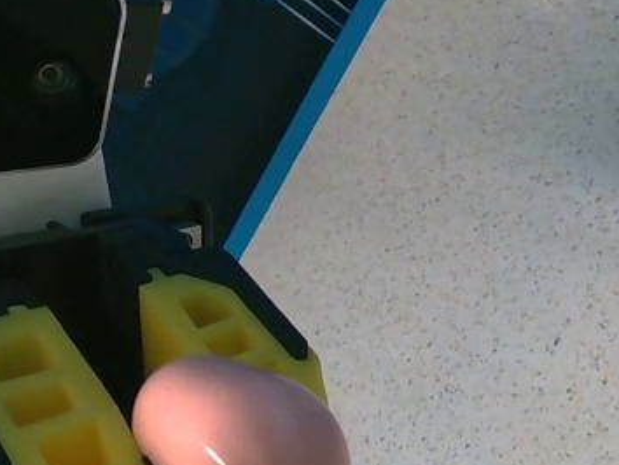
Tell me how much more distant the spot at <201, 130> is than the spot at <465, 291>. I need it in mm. I'd say 304 millimetres.
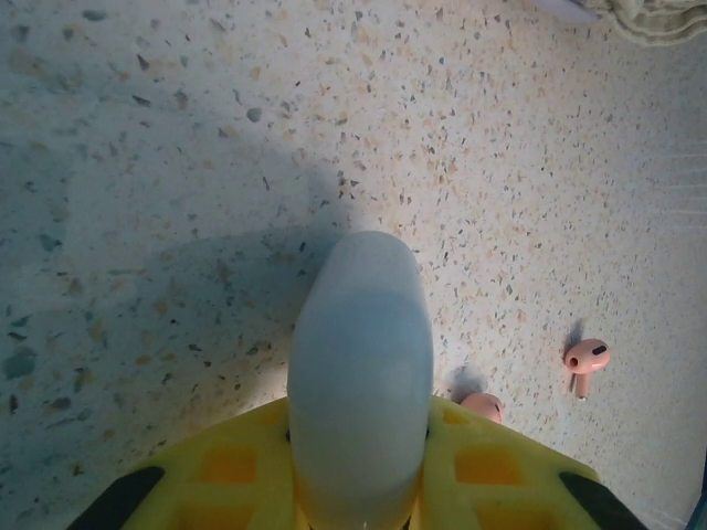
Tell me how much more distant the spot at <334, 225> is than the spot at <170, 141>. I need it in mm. I'd say 28 millimetres.
